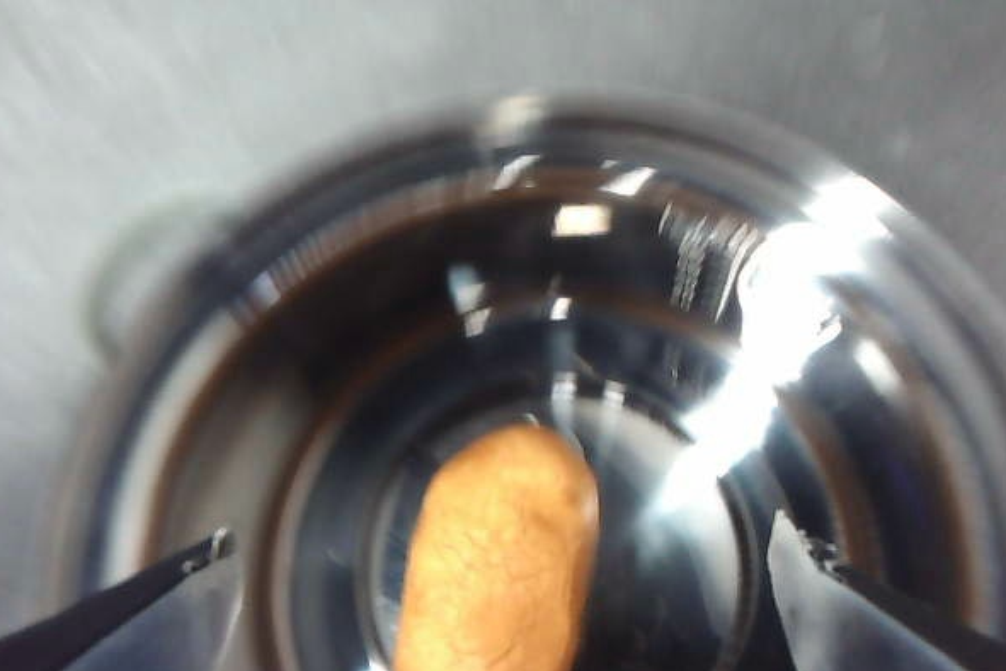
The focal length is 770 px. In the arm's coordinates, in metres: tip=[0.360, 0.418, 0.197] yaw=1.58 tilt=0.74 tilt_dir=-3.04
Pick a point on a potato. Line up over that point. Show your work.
Potato: pixel (499, 583)
Where the gripper would land: (531, 600)
Offset right in the image ≈ -0.008 m
Offset up in the image ≈ 0.005 m
Image right, in the arm's axes = (cos(yaw), sin(yaw)) = (cos(1.58), sin(1.58)) = (-0.009, 1.000)
Image up, in the arm's axes = (-sin(yaw), cos(yaw)) = (-1.000, -0.009)
Move = offset right × image right + offset up × image up = -0.008 × (-0.009, 1.000) + 0.005 × (-1.000, -0.009) = (-0.005, -0.008) m
Goal = tip + move = (0.360, 0.418) + (-0.005, -0.008) = (0.355, 0.410) m
Distance to move = √((-0.005)² + (-0.008)²) = 0.009 m
Lined up to begin with (within 0.02 m)? 0.009 < 0.02, so yes
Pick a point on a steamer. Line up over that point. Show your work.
Steamer: pixel (669, 595)
Where the gripper would land: (531, 600)
Offset right in the image ≈ 0.044 m
Offset up in the image ≈ 0.012 m
Image right, in the arm's axes = (cos(yaw), sin(yaw)) = (cos(1.58), sin(1.58)) = (-0.009, 1.000)
Image up, in the arm's axes = (-sin(yaw), cos(yaw)) = (-1.000, -0.009)
Move = offset right × image right + offset up × image up = 0.044 × (-0.009, 1.000) + 0.012 × (-1.000, -0.009) = (-0.012, 0.044) m
Goal = tip + move = (0.360, 0.418) + (-0.012, 0.044) = (0.348, 0.462) m
Distance to move = √((-0.012)² + 0.044²) = 0.046 m
Lined up to begin with (within 0.02 m)? 0.046 ≥ 0.02, so no
